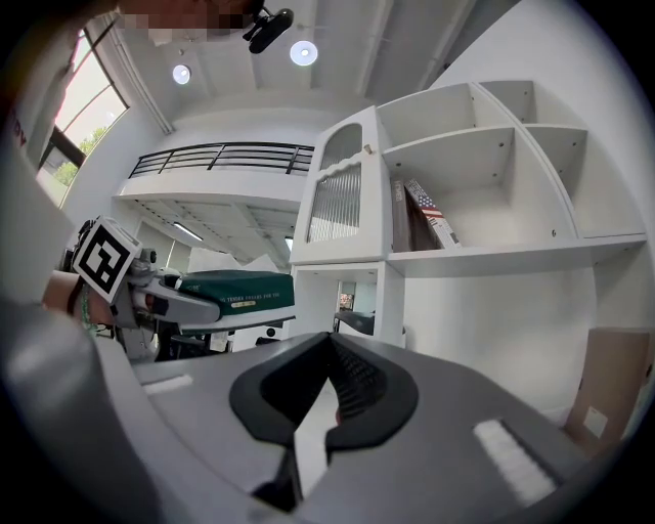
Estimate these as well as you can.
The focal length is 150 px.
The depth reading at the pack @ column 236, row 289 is 0.18 metres.
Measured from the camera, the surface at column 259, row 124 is 2.50 metres away.
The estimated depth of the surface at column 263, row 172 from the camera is 2.00 metres.
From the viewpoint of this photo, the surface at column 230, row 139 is 2.34 metres away.
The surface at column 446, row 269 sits 0.32 metres from the camera.
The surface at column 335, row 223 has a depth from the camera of 0.41 metres.
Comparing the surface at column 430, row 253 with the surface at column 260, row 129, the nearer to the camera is the surface at column 430, row 253.
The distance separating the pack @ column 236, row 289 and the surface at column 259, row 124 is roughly 3.96 metres.
